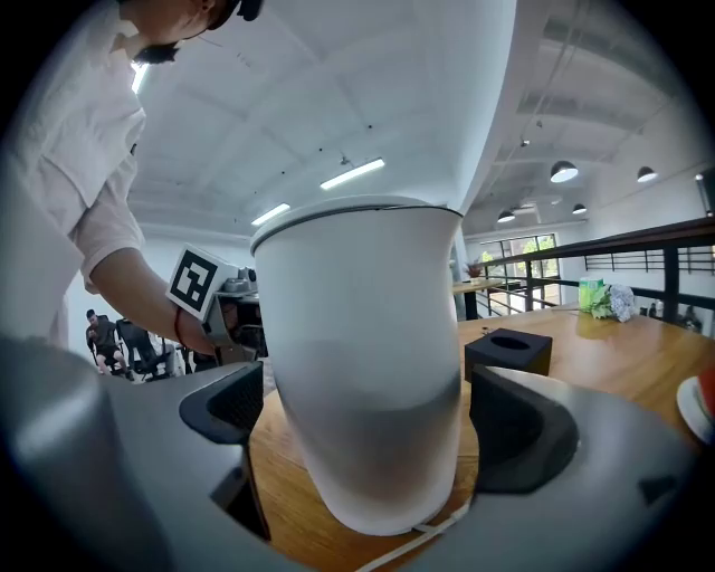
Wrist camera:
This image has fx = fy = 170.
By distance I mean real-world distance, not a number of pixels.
the point at (404, 180) ↔ the point at (327, 172) distance: 5.9 feet
farther from lens, the point at (327, 172) or the point at (385, 146): the point at (327, 172)
the point at (254, 196) distance from the point at (306, 137): 7.7 feet
the point at (299, 205) depth (from camera): 15.0 feet
the point at (306, 137) distance from lens: 8.1 feet
the point at (254, 196) depth value: 12.6 feet
camera-to-point at (206, 350) distance: 0.5 feet
